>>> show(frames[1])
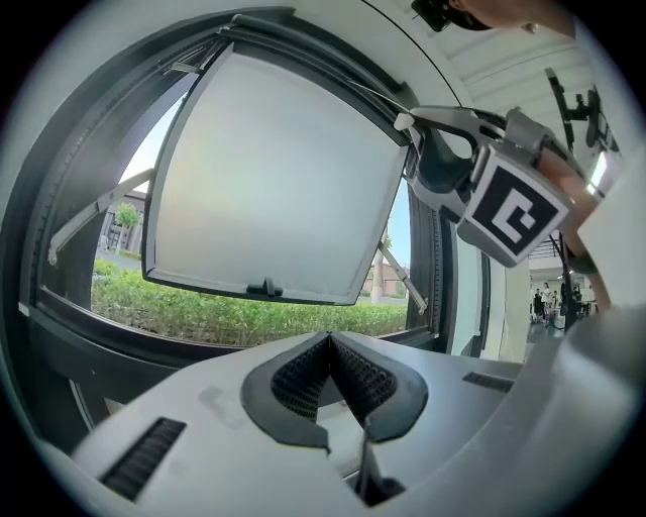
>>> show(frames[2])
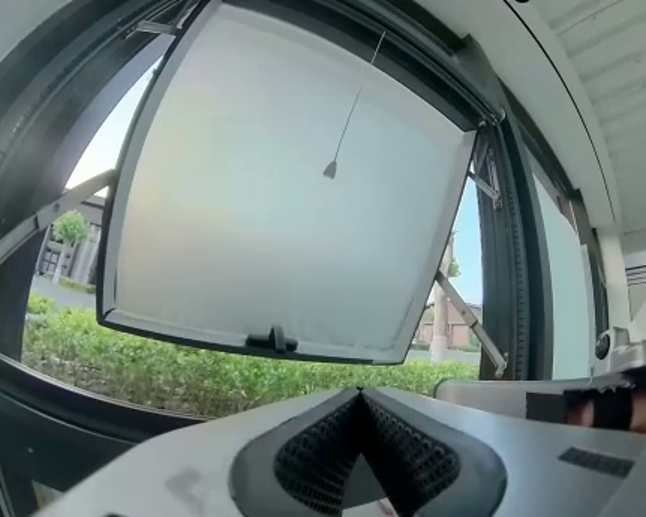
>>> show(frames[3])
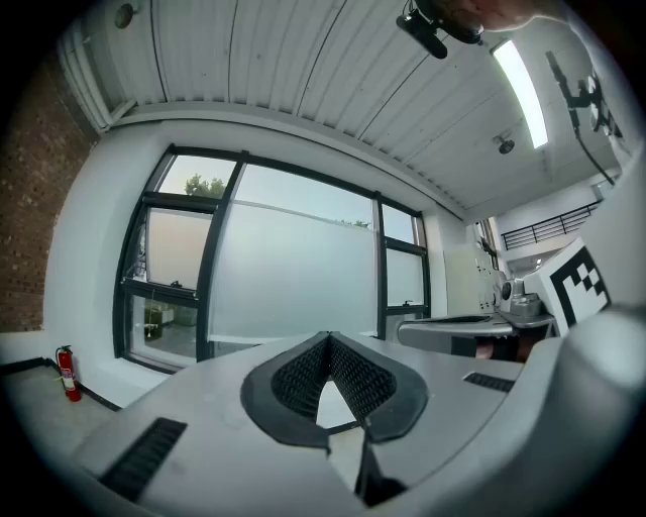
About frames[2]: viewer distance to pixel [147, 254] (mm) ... 426
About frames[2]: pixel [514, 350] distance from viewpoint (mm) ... 330
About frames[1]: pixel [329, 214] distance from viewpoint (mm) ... 532
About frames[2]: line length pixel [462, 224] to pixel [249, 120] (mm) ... 606
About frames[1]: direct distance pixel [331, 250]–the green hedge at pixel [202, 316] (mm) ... 1017
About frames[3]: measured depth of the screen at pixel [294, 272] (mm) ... 1410
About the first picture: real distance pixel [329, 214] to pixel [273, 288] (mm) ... 315
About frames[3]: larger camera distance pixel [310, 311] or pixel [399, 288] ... pixel [399, 288]
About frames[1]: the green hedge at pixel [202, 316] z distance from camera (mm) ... 850
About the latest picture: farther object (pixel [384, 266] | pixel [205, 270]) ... pixel [384, 266]
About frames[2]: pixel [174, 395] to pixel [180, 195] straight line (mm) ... 1023
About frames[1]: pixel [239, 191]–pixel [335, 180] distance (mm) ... 318
